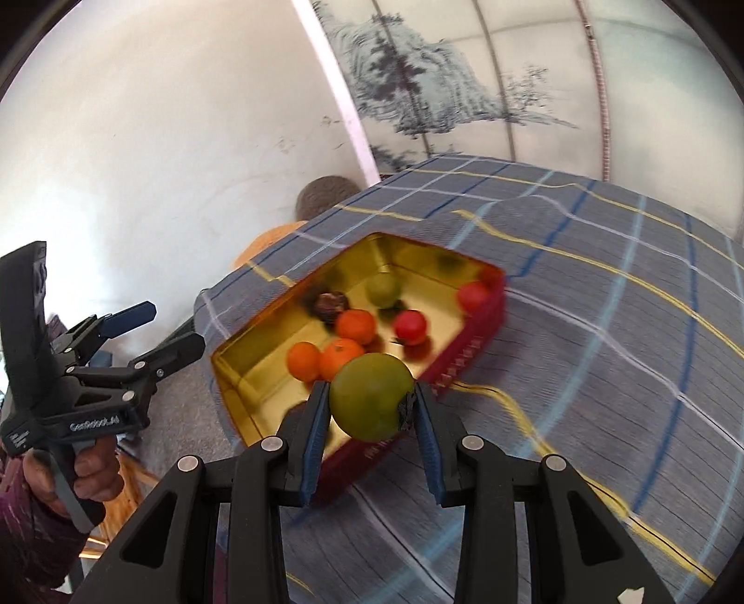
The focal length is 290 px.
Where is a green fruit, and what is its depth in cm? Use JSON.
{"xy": [368, 389], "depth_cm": 10.3}
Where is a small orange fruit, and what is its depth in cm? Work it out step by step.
Location: (355, 324)
Edge pixels: (337, 318), (376, 332)
Apparent size = sqrt((376 - 337)^2 + (332 - 318)^2) = 41 px
Real size: about 3.8 cm
Depth = focal length * real size / apparent size = 290 * 3.8 / 41 = 26.9 cm
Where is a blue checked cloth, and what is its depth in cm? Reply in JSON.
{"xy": [613, 365], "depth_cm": 16.3}
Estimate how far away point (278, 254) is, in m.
0.49
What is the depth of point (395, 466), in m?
0.17
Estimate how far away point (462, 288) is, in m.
0.25
